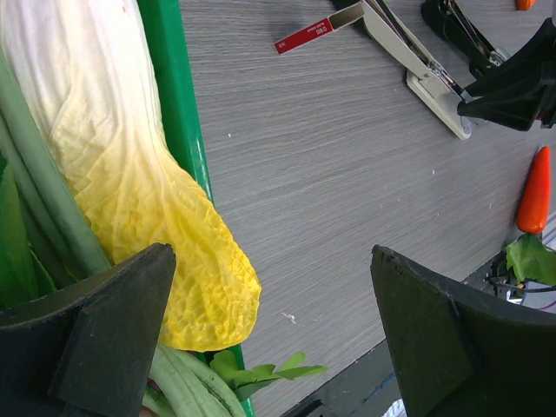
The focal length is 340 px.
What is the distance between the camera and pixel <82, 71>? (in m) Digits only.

0.154

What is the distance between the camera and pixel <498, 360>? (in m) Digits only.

0.066

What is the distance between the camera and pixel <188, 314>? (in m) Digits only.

0.153

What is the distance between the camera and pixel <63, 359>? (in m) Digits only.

0.072

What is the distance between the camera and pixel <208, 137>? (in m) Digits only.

0.273

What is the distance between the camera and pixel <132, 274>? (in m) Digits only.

0.106

